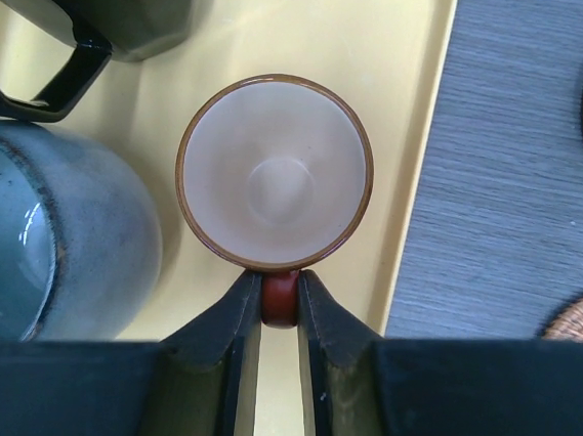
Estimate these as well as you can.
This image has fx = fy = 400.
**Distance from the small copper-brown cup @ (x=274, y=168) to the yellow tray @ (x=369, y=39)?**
about 9.8 cm

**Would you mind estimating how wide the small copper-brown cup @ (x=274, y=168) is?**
about 6.2 cm

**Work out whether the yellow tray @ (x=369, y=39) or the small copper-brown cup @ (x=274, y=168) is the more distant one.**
the yellow tray

